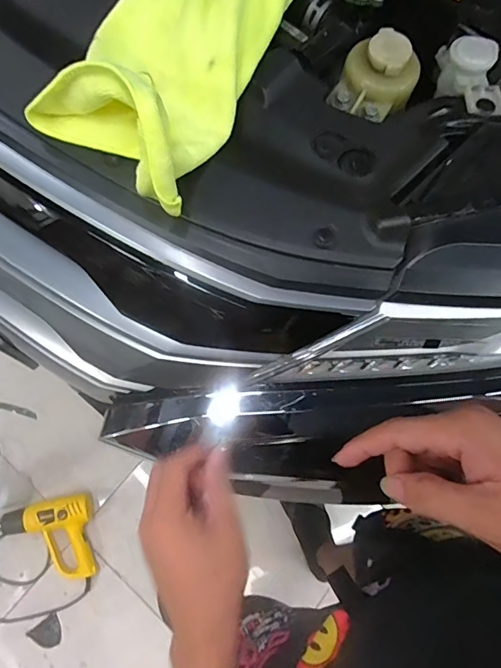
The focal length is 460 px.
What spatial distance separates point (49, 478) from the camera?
1302 millimetres

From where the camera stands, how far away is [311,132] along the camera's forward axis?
17.30 inches

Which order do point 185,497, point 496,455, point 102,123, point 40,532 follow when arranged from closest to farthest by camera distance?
1. point 496,455
2. point 185,497
3. point 102,123
4. point 40,532

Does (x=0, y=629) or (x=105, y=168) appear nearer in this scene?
(x=105, y=168)

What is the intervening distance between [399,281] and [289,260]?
0.294ft

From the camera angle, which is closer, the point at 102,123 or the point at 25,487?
the point at 102,123

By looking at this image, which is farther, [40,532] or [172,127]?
[40,532]

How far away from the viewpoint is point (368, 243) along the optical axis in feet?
1.241

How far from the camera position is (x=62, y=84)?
1.180 feet

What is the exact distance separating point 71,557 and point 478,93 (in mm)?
1295

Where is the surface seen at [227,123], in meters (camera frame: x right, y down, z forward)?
(-0.021, -0.193, 0.411)

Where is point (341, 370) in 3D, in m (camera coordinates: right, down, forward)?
(0.086, 0.034, 0.448)

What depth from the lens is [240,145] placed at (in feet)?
1.388

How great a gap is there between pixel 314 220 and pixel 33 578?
4.099ft

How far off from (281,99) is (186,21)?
11.6 cm

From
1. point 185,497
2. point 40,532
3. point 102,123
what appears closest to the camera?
point 185,497

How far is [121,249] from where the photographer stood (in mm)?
401

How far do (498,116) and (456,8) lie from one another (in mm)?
177

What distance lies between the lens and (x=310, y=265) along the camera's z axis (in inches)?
15.23

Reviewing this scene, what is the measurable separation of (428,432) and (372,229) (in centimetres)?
17.1

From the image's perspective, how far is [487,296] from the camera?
387mm

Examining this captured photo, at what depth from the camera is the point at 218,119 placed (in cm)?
40.4

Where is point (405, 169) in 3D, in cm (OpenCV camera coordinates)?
(13.5, -14.5, 40.4)
